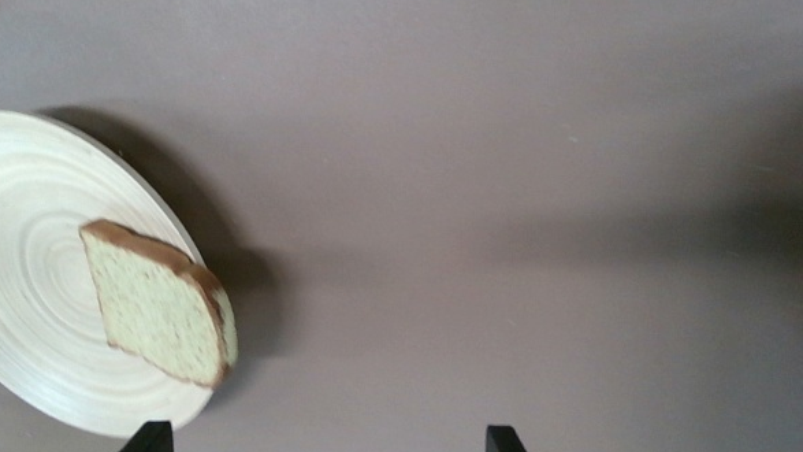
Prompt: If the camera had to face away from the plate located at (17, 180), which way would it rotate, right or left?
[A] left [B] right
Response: [B] right

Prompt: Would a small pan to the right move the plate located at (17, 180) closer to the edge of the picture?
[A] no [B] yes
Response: [B] yes

